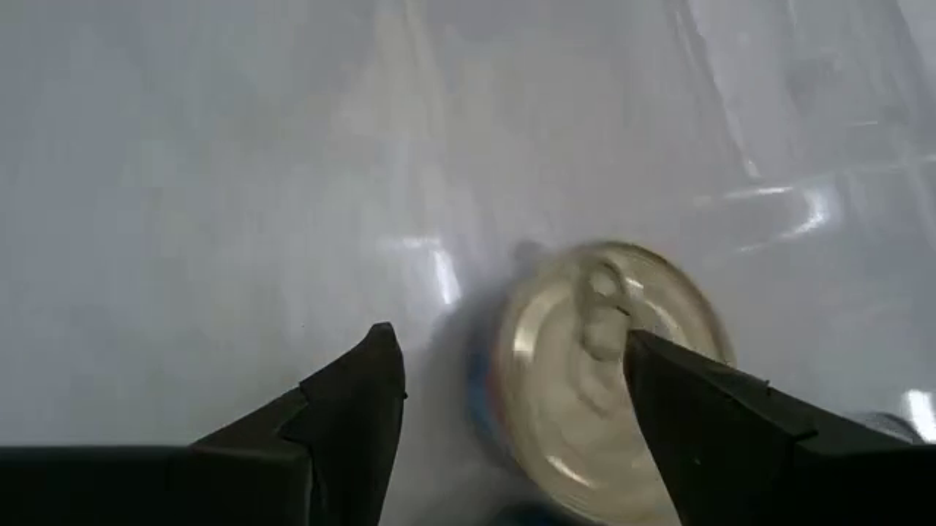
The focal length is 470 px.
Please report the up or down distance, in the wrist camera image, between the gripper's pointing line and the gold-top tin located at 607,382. down 0.026 meters
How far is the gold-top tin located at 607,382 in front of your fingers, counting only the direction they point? roughly 0.025 meters
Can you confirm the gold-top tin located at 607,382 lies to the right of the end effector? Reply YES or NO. YES
